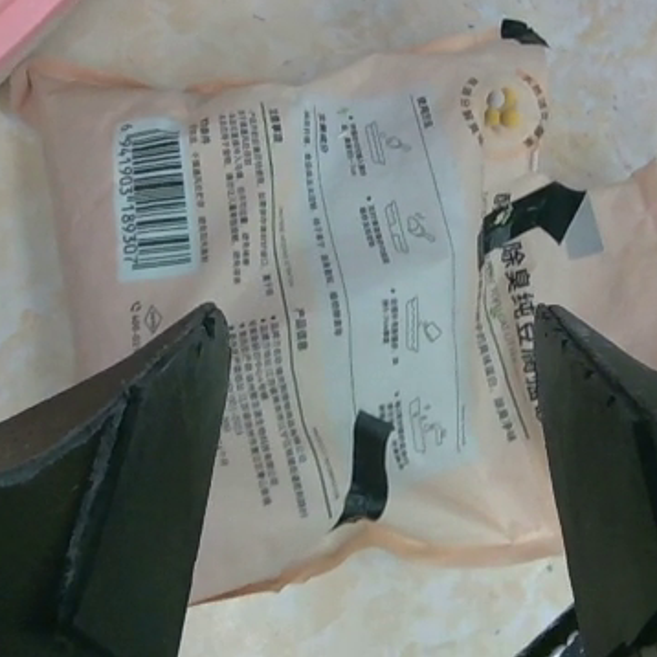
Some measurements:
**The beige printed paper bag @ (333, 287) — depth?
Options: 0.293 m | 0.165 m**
0.293 m

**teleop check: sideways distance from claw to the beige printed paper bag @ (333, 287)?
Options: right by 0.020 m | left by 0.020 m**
left by 0.020 m

